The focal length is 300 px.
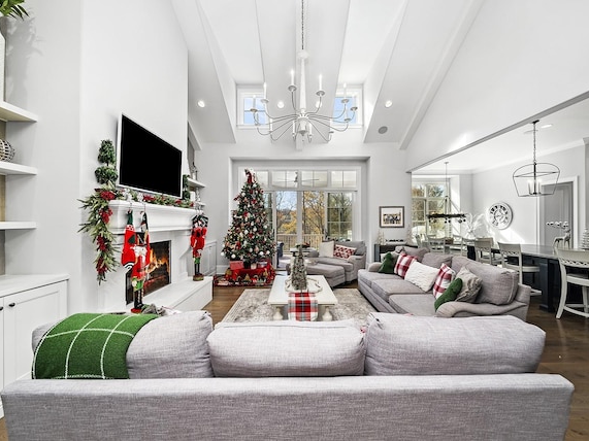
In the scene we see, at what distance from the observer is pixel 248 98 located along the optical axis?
725 cm

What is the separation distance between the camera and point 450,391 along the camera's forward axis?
106cm

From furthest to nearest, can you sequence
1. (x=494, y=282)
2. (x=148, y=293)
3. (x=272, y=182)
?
(x=272, y=182)
(x=148, y=293)
(x=494, y=282)

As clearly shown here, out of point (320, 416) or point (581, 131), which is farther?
point (581, 131)

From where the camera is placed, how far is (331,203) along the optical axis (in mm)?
7790

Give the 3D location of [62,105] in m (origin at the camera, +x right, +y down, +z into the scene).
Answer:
(-2.03, -1.01, 2.58)

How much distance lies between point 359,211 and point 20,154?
6.59m

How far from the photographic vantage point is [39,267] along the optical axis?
100 inches

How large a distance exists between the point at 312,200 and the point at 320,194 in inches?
10.7

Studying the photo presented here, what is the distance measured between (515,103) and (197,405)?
4.47 metres

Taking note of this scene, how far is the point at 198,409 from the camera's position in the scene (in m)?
1.05

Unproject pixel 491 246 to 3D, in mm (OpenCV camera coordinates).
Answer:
(3691, 493, 5527)

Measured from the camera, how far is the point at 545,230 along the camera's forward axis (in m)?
6.89

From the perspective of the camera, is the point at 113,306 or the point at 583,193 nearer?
the point at 113,306

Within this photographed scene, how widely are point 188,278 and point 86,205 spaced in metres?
2.49

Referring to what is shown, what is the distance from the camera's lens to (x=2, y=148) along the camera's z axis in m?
2.28

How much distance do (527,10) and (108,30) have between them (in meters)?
4.55

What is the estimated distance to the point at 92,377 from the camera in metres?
1.11

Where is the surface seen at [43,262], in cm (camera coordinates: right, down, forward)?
(-217, 36, 256)

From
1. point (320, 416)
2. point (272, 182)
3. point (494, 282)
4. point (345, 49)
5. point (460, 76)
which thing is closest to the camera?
point (320, 416)

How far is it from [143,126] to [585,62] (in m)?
4.55

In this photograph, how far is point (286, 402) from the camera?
1049mm
